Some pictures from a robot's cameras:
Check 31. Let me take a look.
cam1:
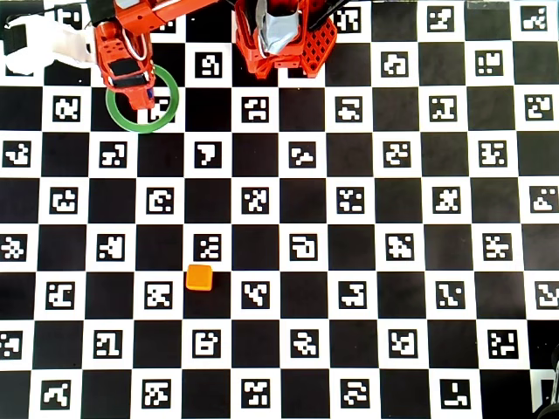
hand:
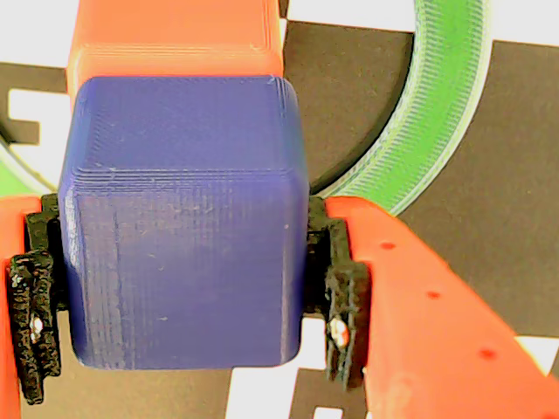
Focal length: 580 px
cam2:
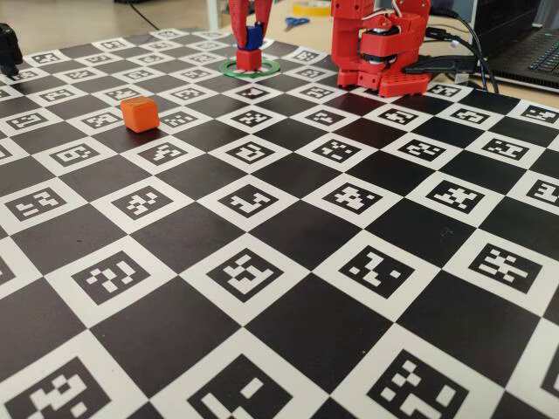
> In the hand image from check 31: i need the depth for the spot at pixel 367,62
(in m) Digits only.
0.103
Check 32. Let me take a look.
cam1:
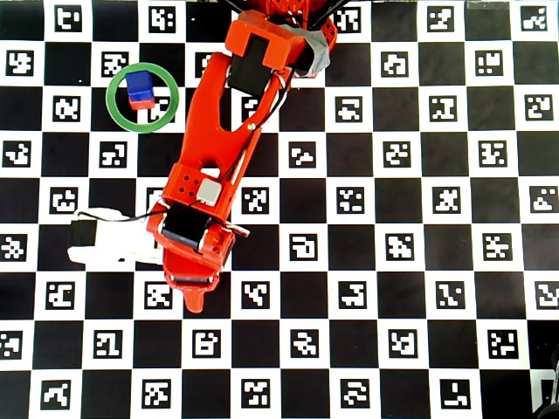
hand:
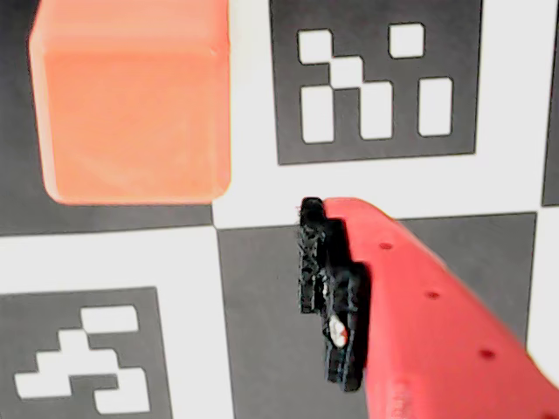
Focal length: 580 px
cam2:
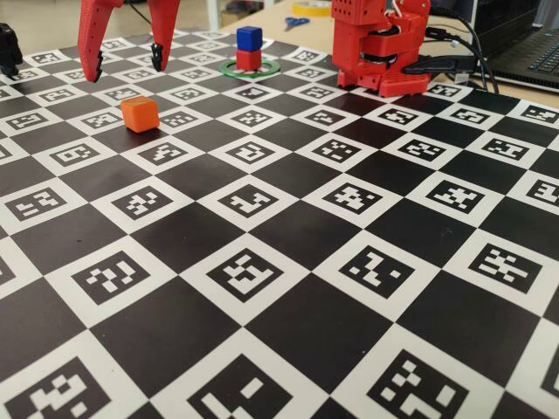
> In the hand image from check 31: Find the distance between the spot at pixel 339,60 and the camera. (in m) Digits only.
0.102
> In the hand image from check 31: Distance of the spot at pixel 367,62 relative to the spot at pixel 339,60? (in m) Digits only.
0.005
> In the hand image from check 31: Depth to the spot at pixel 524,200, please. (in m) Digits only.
0.113
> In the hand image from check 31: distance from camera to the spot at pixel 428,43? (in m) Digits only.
0.100
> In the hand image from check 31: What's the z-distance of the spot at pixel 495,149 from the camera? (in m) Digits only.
0.108
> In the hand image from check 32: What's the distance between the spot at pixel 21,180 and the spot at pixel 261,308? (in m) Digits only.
0.041
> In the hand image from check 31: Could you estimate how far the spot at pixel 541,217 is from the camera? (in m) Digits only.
0.115
